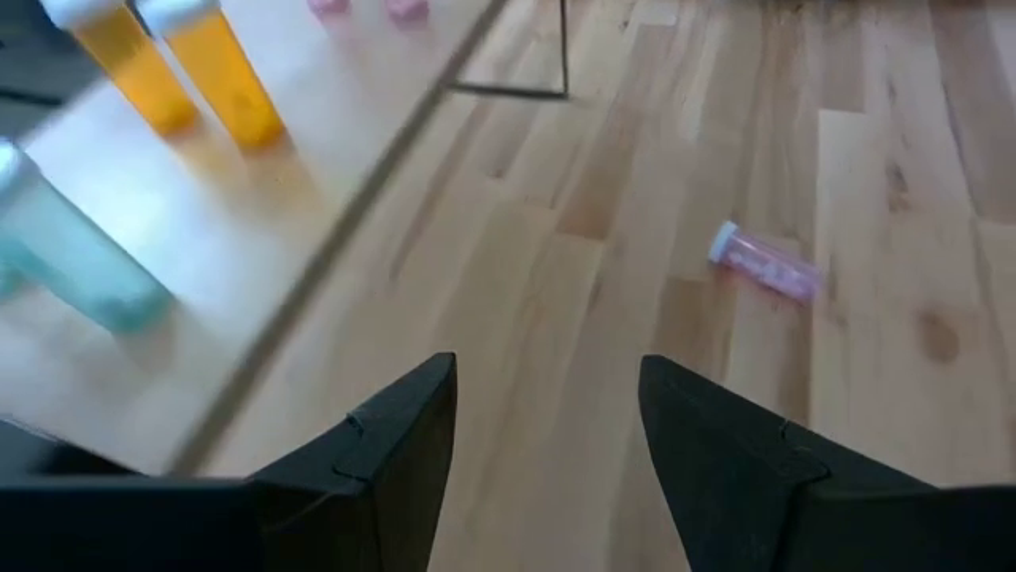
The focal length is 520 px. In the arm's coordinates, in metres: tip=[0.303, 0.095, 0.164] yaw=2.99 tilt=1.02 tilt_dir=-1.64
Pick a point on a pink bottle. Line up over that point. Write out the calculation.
Pink bottle: at (764, 262)
Spot straight below the gripper: (584, 553)
Error right in the image ≈ 0.126 m
Error up in the image ≈ 0.157 m
Image right, in the arm's axes = (cos(yaw), sin(yaw)) = (cos(2.99), sin(2.99)) = (-0.989, 0.151)
Image up, in the arm's axes = (-sin(yaw), cos(yaw)) = (-0.151, -0.989)
Move = error right × image right + error up × image up = 0.126 × (-0.989, 0.151) + 0.157 × (-0.151, -0.989) = (-0.148, -0.136) m
New position = tip + move = (0.303, 0.095) + (-0.148, -0.136) = (0.155, -0.041) m
Length of the move = √((-0.148)² + (-0.136)²) = 0.201 m
Lined up to begin with (within 0.02 m)? 0.201 ≥ 0.02, so no
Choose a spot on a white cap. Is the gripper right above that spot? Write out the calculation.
White cap: at (727, 228)
Spot straight below the gripper: (584, 553)
Error right in the image ≈ 0.105 m
Error up in the image ≈ 0.177 m
Image right, in the arm's axes = (cos(yaw), sin(yaw)) = (cos(2.99), sin(2.99)) = (-0.989, 0.151)
Image up, in the arm's axes = (-sin(yaw), cos(yaw)) = (-0.151, -0.989)
Move = error right × image right + error up × image up = 0.105 × (-0.989, 0.151) + 0.177 × (-0.151, -0.989) = (-0.131, -0.159) m
New position = tip + move = (0.303, 0.095) + (-0.131, -0.159) = (0.172, -0.064) m
Length of the move = √((-0.131)² + (-0.159)²) = 0.206 m
Lined up (within 0.02 m)? 0.206 ≥ 0.02, so no
